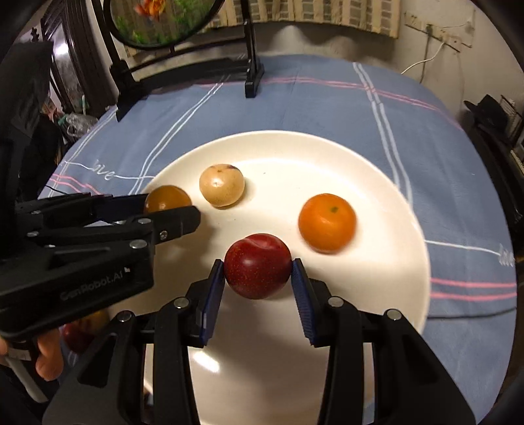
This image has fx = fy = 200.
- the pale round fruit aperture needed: 4 centimeters
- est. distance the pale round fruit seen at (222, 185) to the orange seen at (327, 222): 9 centimeters
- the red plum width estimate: 4 centimeters
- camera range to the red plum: 10 centimeters
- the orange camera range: 13 centimeters
